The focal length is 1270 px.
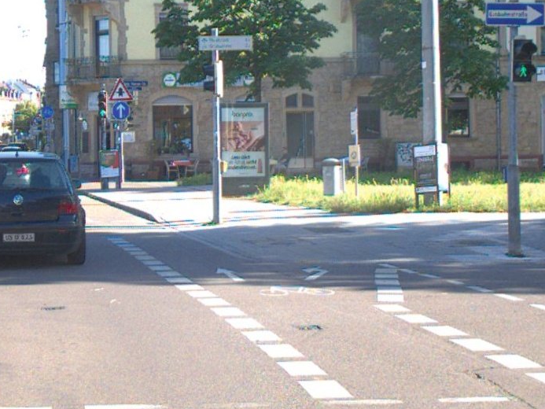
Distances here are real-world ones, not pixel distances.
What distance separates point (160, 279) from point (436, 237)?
6691 mm

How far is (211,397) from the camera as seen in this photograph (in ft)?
25.2

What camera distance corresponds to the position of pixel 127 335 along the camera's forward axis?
1017 cm

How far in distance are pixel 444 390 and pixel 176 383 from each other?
1.68m

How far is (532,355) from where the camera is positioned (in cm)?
928

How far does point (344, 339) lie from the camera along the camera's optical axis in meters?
9.93

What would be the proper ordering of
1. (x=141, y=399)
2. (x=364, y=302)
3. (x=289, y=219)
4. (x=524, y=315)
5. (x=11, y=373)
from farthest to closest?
(x=289, y=219) > (x=364, y=302) > (x=524, y=315) > (x=11, y=373) > (x=141, y=399)

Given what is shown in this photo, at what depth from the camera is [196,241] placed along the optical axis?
20.2m

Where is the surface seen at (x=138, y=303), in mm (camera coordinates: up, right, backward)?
(-917, -1294, -12282)

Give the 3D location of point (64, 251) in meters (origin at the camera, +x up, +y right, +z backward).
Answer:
(-0.53, -2.46, -14.96)

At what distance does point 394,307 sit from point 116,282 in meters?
3.72

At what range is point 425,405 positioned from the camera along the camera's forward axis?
7.58 m

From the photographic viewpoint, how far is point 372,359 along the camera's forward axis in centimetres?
902

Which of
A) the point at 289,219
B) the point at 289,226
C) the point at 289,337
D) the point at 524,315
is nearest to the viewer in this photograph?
the point at 289,337

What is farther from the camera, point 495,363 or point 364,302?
point 364,302

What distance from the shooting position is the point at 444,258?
17.1 meters

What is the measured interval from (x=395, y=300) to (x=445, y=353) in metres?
3.09

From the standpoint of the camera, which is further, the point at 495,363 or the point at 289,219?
the point at 289,219

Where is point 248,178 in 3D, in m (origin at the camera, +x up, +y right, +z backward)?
(0.66, -0.64, -33.25)

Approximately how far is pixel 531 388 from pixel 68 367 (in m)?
3.02

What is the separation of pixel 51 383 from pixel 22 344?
1.56 meters

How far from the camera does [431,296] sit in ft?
41.3

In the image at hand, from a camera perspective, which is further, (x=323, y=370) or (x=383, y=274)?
(x=383, y=274)
